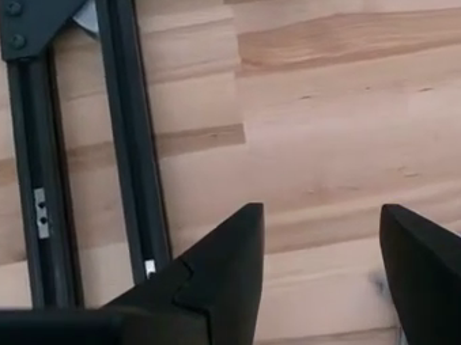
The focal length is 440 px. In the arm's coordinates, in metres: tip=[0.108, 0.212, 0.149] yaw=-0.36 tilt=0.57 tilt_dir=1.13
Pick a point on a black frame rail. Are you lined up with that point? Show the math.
Black frame rail: at (125, 133)
Spot straight below the gripper: (289, 240)
Gap right in the picture ≈ -0.095 m
Gap up in the picture ≈ 0.060 m
Picture right, in the arm's axes = (cos(yaw), sin(yaw)) = (cos(-0.36), sin(-0.36)) = (0.936, -0.352)
Picture up, in the arm's axes = (-sin(yaw), cos(yaw)) = (0.352, 0.936)
Move = gap right · picture right + gap up · picture up = -0.095 · (0.936, -0.352) + 0.060 · (0.352, 0.936) = (-0.068, 0.090) m
Target = tip + move = (0.108, 0.212) + (-0.068, 0.090) = (0.040, 0.302) m
Distance to move = √((-0.068)² + 0.090²) = 0.113 m
Lined up (within 0.02 m)? 0.113 ≥ 0.02, so no
